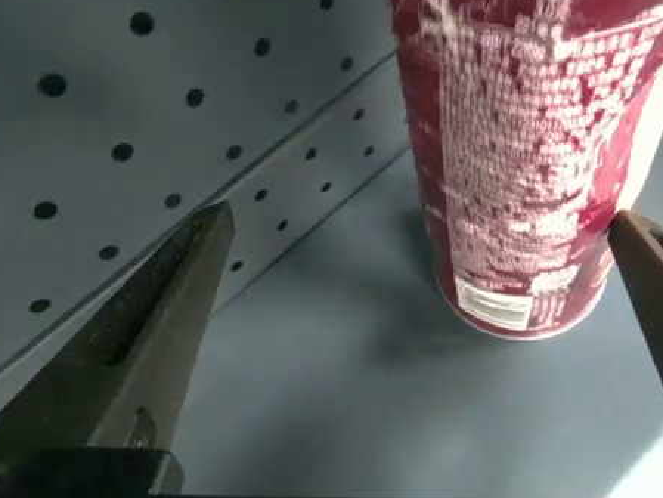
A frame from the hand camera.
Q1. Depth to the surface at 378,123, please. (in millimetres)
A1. 201mm

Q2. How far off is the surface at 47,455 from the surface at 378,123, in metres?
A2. 0.166m

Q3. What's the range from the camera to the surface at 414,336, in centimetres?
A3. 17.7cm

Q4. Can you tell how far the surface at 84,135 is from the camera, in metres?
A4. 0.129m

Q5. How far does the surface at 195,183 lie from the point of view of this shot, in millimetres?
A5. 161mm

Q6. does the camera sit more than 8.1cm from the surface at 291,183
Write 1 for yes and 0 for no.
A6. 1

